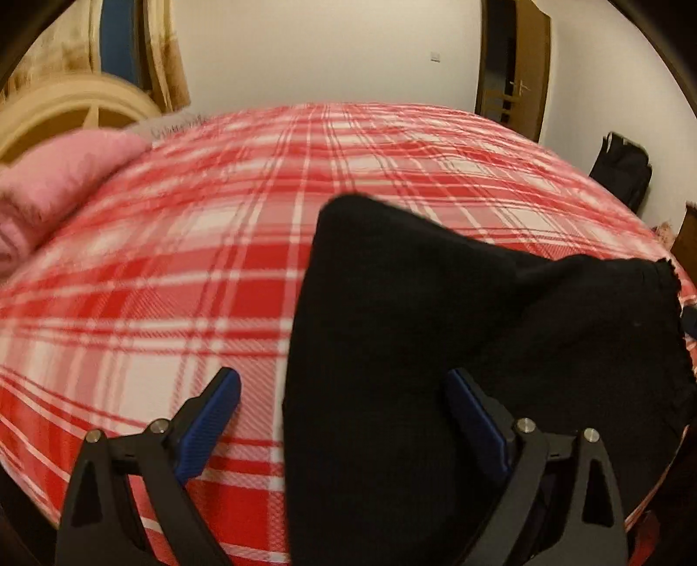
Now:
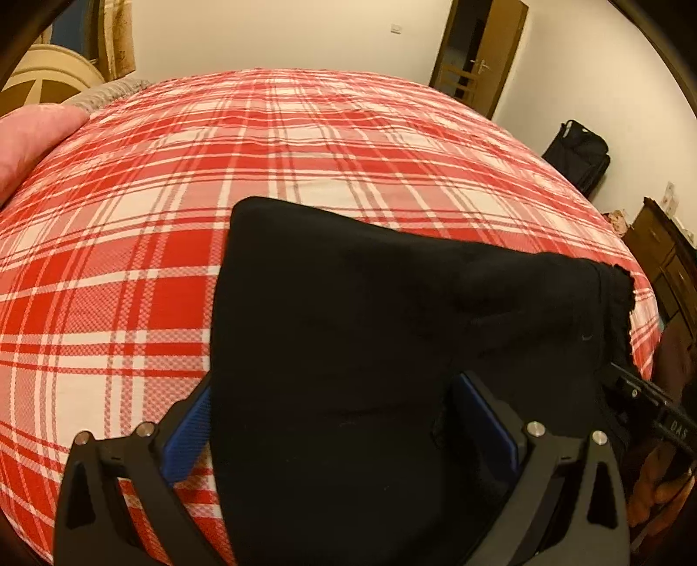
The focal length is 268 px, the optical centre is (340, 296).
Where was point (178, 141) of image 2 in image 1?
[247, 169]
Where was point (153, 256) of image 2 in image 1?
[234, 261]
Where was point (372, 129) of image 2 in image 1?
[425, 158]
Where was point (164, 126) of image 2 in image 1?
[230, 156]
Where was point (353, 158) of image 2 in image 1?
[410, 184]
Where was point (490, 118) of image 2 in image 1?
[537, 139]
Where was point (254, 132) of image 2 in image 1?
[317, 162]
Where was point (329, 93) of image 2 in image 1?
[382, 126]
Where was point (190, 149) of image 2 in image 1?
[260, 177]
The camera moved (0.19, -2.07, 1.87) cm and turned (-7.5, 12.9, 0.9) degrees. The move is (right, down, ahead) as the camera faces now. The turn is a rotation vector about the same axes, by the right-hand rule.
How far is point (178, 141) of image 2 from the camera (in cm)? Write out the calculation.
In image 1: (247, 169)
Lens distortion: too large to triangulate
Estimated depth ≈ 24.5 cm
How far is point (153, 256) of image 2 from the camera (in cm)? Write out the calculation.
In image 1: (234, 261)
Lens distortion: too large to triangulate
Estimated depth ≈ 13.5 cm
